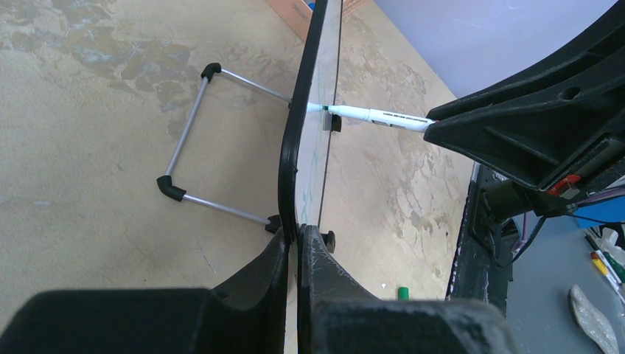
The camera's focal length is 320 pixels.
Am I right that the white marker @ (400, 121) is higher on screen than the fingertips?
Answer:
Yes.
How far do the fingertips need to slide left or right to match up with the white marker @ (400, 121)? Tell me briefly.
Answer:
The TCP must translate sideways to align with the white marker @ (400, 121), by 2.6 in right.
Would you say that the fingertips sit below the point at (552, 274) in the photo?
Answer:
No.
